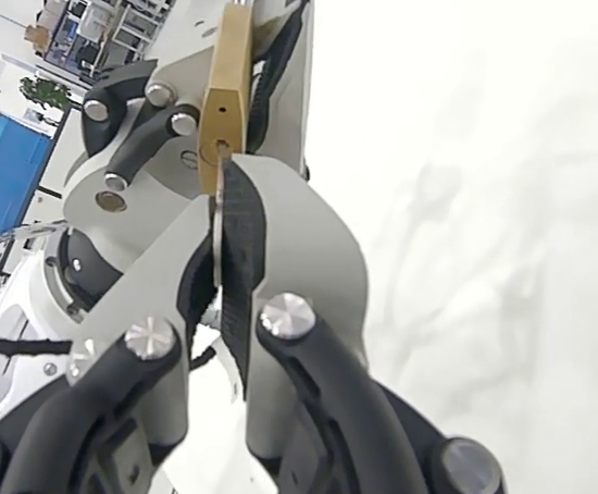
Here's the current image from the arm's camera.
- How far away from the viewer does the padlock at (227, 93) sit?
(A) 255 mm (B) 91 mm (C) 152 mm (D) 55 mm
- C
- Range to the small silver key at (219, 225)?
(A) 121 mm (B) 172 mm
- A
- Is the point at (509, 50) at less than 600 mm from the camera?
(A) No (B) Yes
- B
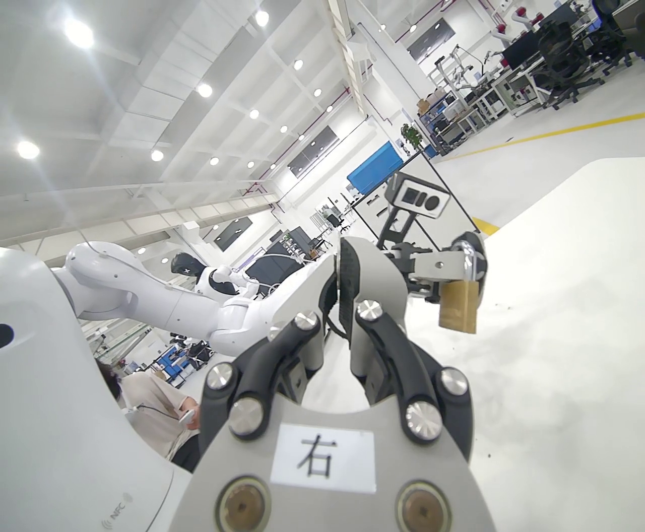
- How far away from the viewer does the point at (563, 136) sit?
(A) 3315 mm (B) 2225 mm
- B
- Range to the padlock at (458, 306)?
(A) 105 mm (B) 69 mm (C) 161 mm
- C
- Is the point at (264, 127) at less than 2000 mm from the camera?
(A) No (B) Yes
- A
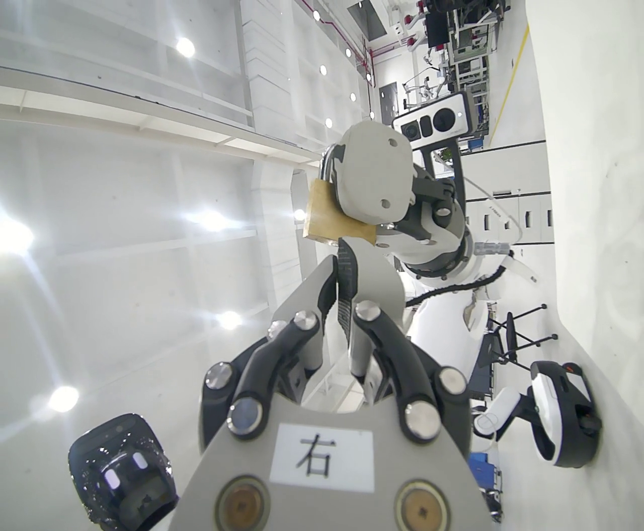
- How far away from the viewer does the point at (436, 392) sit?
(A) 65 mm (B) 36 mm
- A
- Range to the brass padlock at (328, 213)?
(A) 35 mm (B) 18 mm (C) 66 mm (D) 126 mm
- D
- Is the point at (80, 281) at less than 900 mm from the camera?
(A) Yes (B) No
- B
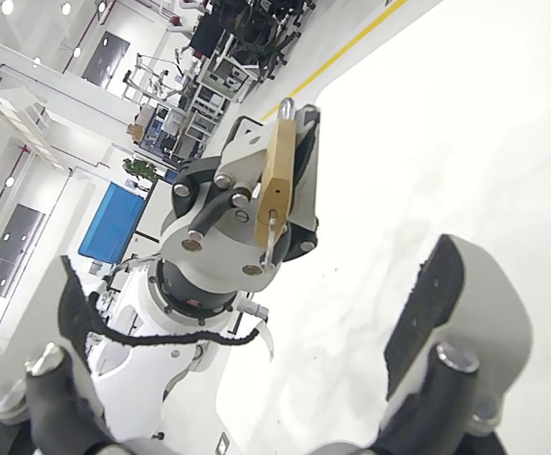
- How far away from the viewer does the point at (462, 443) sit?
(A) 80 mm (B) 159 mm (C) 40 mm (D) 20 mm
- A
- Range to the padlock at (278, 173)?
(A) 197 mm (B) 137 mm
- B
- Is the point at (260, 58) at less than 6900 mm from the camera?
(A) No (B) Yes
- B
